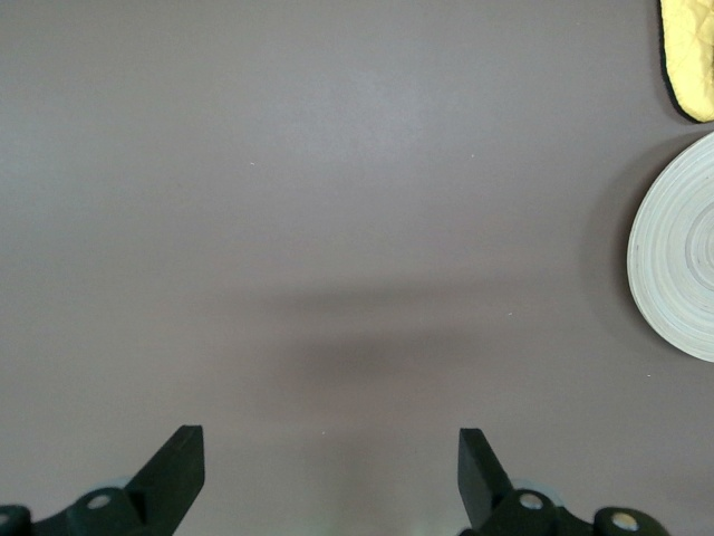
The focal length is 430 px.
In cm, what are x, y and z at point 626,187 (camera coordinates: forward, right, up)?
(53.8, 33.4, 10.8)

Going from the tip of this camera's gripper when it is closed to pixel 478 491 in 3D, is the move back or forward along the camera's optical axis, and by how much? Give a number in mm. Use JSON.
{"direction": "back", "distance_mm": 40}

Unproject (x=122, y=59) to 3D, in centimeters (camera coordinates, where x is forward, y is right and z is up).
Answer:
(53.7, -29.9, 26.7)

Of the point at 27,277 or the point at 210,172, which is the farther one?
the point at 27,277

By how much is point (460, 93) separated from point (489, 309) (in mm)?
277

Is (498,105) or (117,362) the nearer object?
(498,105)

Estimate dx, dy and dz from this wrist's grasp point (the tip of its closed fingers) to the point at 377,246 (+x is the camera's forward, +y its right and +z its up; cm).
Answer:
(40.0, 3.3, 9.7)

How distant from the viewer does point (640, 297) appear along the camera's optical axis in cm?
54.3

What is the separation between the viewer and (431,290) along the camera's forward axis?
1.881ft

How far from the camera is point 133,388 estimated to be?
0.626 metres

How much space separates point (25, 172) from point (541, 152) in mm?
673

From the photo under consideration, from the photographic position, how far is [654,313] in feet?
1.794

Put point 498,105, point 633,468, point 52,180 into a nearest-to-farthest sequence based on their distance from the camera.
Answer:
point 498,105
point 52,180
point 633,468

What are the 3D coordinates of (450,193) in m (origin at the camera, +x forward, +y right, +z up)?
(0.548, 0.114, 0.100)

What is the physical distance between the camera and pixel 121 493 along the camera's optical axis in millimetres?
108

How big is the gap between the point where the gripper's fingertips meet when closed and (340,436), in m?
0.491

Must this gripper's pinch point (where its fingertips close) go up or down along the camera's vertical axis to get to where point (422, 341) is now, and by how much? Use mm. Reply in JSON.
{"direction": "down", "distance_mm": 30}

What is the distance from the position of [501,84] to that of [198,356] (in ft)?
1.765

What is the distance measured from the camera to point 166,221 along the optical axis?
574mm

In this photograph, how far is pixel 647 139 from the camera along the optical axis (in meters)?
0.526

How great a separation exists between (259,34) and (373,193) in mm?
237

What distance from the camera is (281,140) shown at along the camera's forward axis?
0.546 m

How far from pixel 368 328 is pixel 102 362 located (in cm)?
39.0

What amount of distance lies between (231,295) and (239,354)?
0.086m

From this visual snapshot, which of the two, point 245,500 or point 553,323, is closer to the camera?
point 553,323

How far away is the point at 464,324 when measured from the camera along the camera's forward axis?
0.581 meters

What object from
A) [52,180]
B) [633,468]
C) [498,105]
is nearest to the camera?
[498,105]
